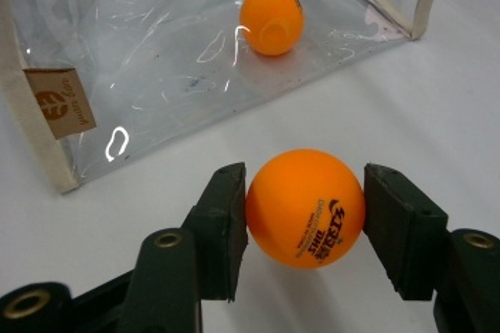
Which is at less depth: the small label or the orange ping-pong ball?
A. the orange ping-pong ball
B. the small label

A.

How much length does the small label have?
A. 3.1 centimeters
B. 6.6 centimeters
C. 30.1 centimeters
D. 14.0 centimeters

A.

